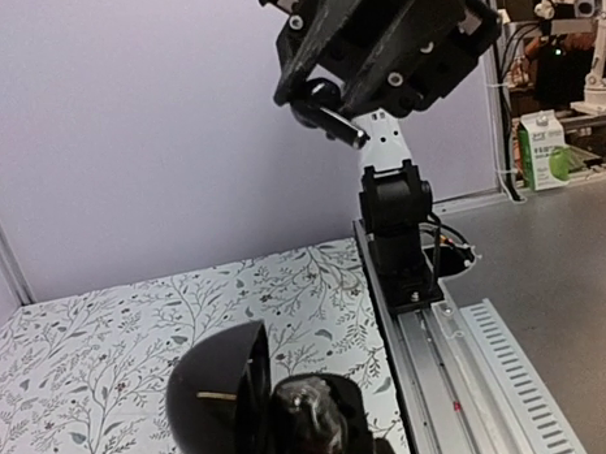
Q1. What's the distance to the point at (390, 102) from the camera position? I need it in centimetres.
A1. 19.6cm

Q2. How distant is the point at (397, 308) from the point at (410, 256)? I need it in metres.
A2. 0.080m

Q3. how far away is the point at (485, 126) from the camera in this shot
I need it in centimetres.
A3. 73.4cm

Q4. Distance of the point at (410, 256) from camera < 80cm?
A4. Yes

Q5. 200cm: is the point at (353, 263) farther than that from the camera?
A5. No

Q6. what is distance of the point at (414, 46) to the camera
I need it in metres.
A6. 0.142m

